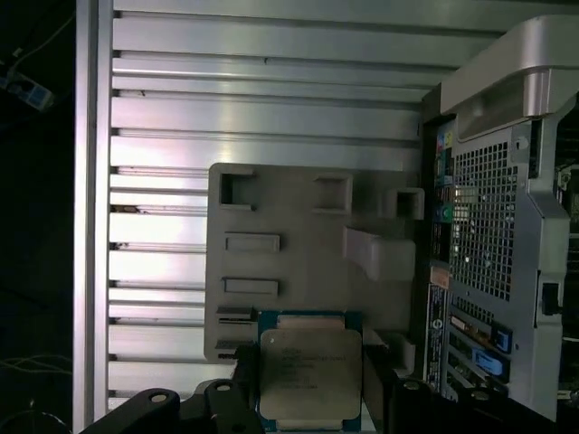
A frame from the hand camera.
the surface at column 147, row 121 distance from lens ... 0.365 m
the surface at column 104, row 212 camera depth ... 0.368 m
camera-to-surface at column 18, row 220 distance ... 1.116 m
